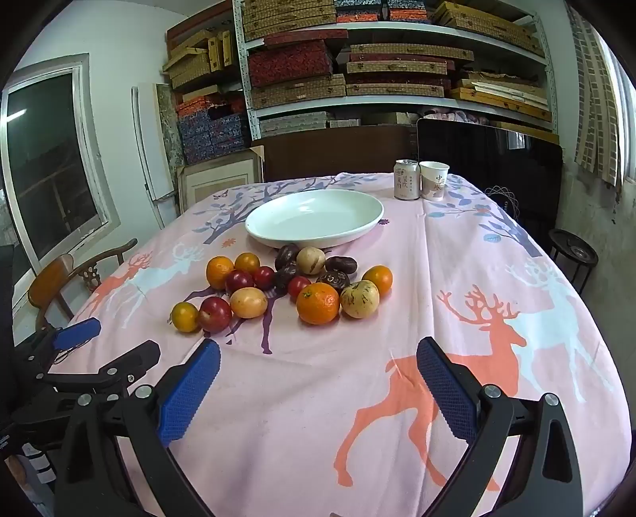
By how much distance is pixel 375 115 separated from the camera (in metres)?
1.18

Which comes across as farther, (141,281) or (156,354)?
(141,281)

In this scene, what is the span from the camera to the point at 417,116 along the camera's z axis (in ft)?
3.73

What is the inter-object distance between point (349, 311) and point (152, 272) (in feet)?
1.23

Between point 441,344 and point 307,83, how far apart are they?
4.478ft

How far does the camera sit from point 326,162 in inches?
49.64

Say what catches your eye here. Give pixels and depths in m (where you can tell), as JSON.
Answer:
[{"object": "pink deer-print cloth", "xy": [477, 278], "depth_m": 0.278}, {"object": "can", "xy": [406, 179], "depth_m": 0.509}, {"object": "wooden chair", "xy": [64, 282]}, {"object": "empty white plate", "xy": [314, 217], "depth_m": 0.490}]

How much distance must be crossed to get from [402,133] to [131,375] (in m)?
1.38

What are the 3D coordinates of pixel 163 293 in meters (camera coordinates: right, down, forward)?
(-0.254, 0.036, 0.339)

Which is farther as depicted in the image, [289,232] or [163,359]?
[289,232]

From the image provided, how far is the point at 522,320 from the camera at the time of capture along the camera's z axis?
208 mm

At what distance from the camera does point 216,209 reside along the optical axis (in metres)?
0.65

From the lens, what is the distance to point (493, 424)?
0.154 ft

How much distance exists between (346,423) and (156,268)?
427mm

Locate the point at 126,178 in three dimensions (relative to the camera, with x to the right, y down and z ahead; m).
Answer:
(-1.152, -0.554, 1.043)

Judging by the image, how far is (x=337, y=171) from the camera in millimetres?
1274

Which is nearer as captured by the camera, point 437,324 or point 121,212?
point 437,324

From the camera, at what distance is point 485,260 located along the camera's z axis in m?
0.30
